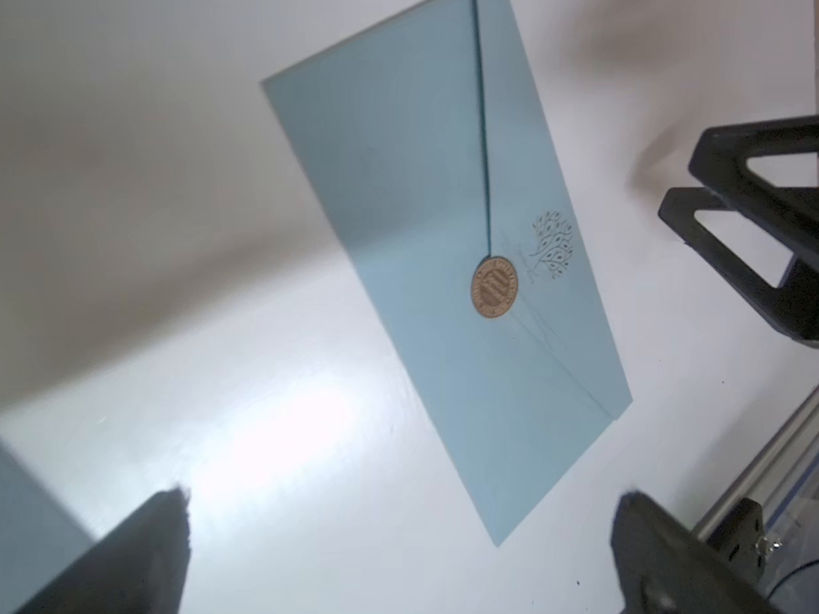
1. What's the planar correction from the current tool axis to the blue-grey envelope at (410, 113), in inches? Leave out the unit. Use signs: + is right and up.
[0.1, 2.4]
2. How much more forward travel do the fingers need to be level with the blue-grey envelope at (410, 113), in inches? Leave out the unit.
4.5
